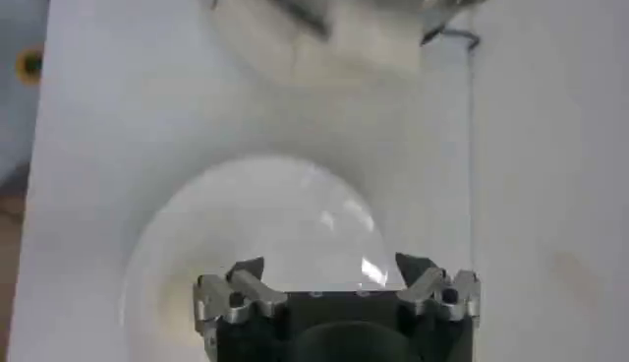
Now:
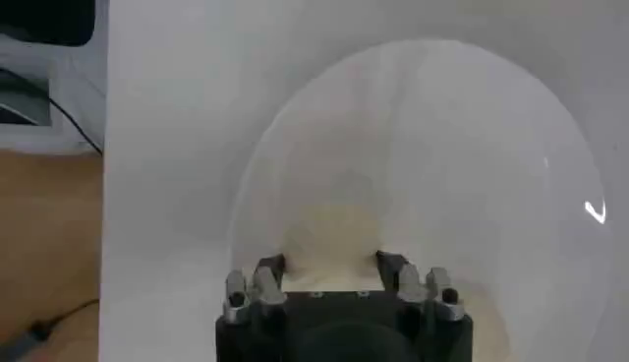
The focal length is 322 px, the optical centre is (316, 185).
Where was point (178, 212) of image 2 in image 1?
[82, 276]
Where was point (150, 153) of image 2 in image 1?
[62, 234]
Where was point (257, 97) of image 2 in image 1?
[149, 192]
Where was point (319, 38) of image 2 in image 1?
[196, 152]
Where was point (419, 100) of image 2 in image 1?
[262, 194]
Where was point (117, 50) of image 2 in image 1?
[39, 160]
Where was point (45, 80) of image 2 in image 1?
out of view
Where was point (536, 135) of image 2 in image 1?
[341, 214]
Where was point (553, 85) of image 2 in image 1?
[357, 179]
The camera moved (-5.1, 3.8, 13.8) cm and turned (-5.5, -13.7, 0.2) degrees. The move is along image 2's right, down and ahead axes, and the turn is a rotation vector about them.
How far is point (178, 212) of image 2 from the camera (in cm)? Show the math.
Same point in image 1: (82, 276)
Lens distortion: small
Corrected for the turn = (82, 276) rotated by (5.5, 13.7, -0.2) degrees = (187, 235)
Shift in y = 235 - 212 = 23 px
Pixels from centre = 235 - 185 = 50 px
Depth = (focal length * move down - pixels from centre * move ahead) / shift = (322 * 3.8 - 50 * 13.8) / 23 = (1223.6 - 690) / 23 = 533.6 / 23 = 23.2 cm
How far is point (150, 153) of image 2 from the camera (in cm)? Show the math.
Same point in image 1: (62, 234)
Lens distortion: small
Corrected for the turn = (62, 234) rotated by (5.5, 13.7, -0.2) degrees = (170, 199)
Shift in y = 199 - 153 = 46 px
Pixels from centre = 199 - 185 = 14 px
Depth = (focal length * move down - pixels from centre * move ahead) / shift = (322 * 3.8 - 14 * 13.8) / 46 = (1223.6 - 193.2) / 46 = 1030.4 / 46 = 22.4 cm
